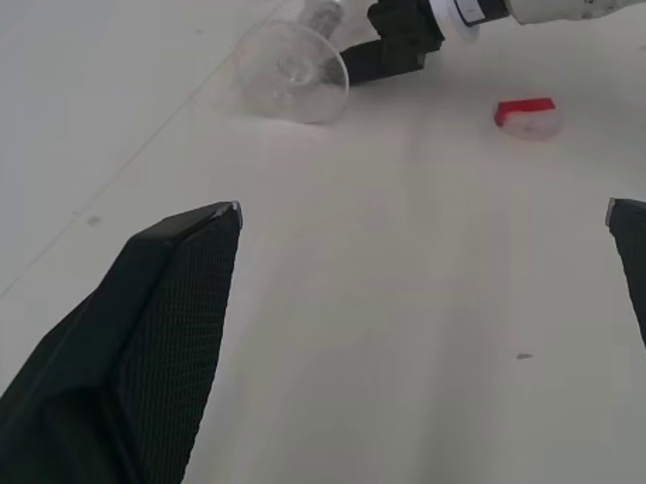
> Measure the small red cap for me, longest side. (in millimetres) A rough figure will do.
About 43 millimeters.
